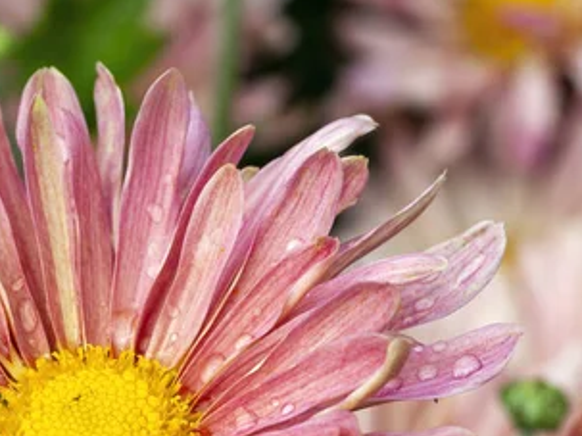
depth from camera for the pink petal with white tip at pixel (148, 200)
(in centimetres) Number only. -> 20
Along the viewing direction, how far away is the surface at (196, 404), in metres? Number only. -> 0.21
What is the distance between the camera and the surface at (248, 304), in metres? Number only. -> 0.20
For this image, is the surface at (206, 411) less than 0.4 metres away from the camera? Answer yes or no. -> Yes.
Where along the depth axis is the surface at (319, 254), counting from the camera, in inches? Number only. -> 8
